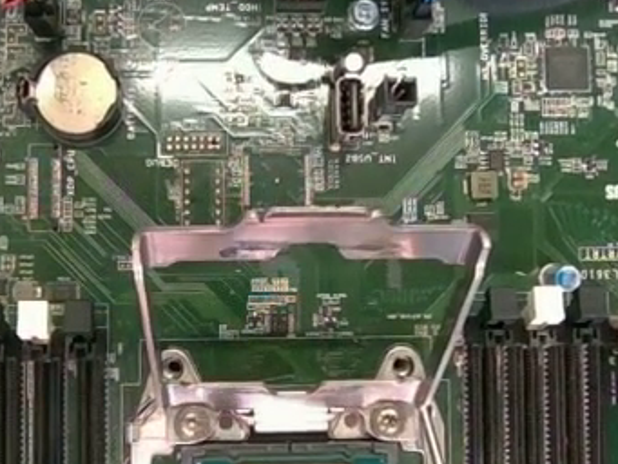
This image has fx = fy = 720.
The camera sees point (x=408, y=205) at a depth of 18 cm.
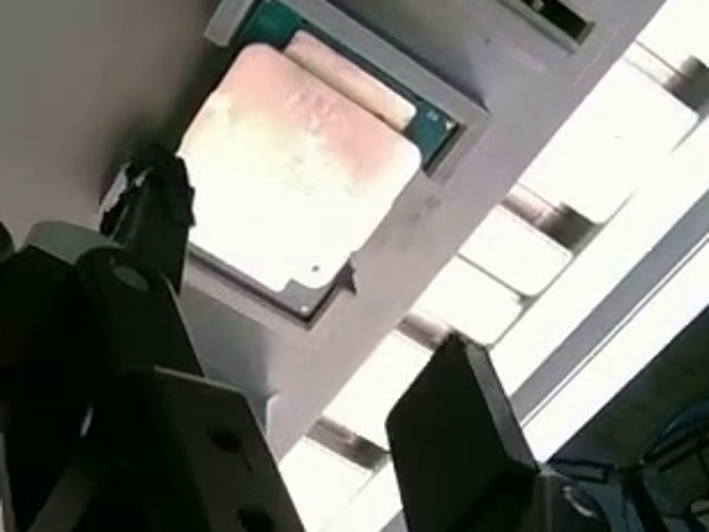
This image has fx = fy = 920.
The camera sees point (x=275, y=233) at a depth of 19 cm.
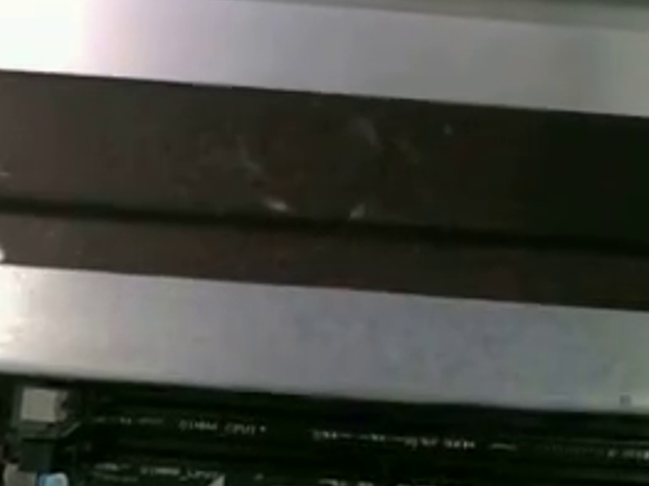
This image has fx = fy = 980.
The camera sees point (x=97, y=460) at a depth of 21 cm.
